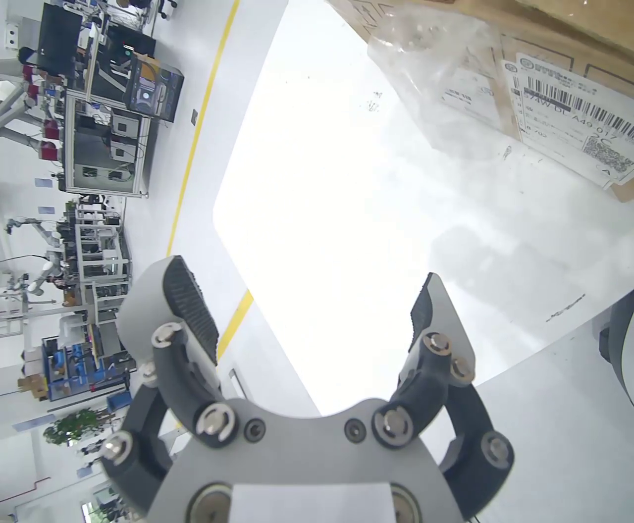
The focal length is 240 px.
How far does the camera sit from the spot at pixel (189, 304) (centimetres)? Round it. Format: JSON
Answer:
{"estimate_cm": 10}
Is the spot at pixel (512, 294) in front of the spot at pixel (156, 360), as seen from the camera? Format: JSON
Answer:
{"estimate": false}
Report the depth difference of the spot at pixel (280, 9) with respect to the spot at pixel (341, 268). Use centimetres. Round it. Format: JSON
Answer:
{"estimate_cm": 88}
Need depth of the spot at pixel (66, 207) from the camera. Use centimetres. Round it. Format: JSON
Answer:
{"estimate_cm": 431}
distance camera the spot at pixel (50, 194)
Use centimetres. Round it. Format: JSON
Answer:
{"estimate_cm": 441}
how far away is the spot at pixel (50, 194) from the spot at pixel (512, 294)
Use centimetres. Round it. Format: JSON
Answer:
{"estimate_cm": 702}
